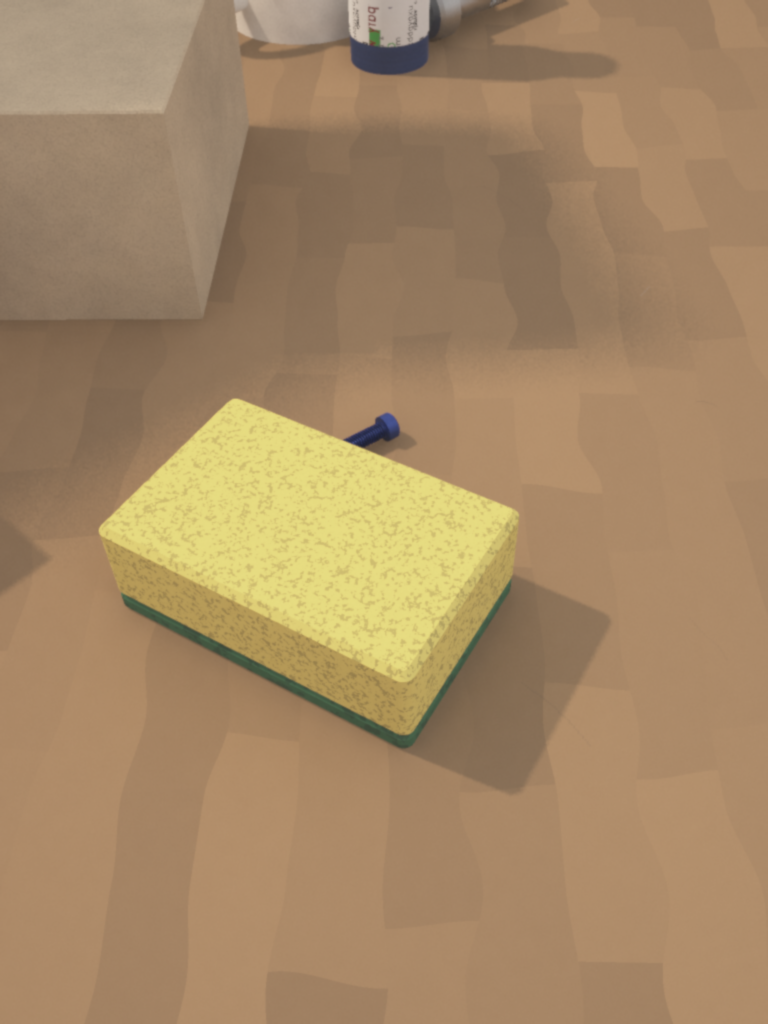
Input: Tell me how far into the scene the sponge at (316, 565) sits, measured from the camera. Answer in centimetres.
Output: Somewhere near 26.2cm.
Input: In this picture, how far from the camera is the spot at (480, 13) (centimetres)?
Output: 58.8cm or so.
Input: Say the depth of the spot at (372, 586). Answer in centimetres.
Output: Approximately 25.7cm.
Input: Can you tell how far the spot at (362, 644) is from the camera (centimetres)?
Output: About 24.5cm from the camera.
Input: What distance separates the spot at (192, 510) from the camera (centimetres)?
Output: 27.6cm from the camera.
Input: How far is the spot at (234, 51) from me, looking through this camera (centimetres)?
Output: Maybe 45.8cm.
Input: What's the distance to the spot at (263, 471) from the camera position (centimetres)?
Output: It's about 28.6cm away.
